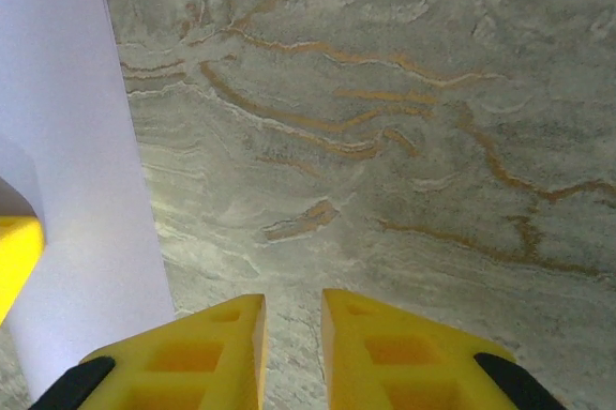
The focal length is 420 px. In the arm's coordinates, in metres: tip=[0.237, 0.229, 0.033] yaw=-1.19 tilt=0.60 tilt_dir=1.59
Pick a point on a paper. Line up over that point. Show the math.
Paper: at (39, 126)
Going straight down, the gripper lands at: (332, 274)
Offset right in the image ≈ -0.126 m
Offset up in the image ≈ 0.030 m
Image right, in the arm's axes = (cos(yaw), sin(yaw)) = (cos(-1.19), sin(-1.19)) = (0.372, -0.928)
Image up, in the arm's axes = (-sin(yaw), cos(yaw)) = (0.928, 0.372)
Move = offset right * image right + offset up * image up = -0.126 * (0.372, -0.928) + 0.030 * (0.928, 0.372) = (-0.019, 0.128) m
Target = tip + move = (0.237, 0.229) + (-0.019, 0.128) = (0.218, 0.357) m
Length of the move = sqrt((-0.019)^2 + 0.128^2) = 0.129 m
Lined up already (within 0.02 m)? 0.129 >= 0.02, so no
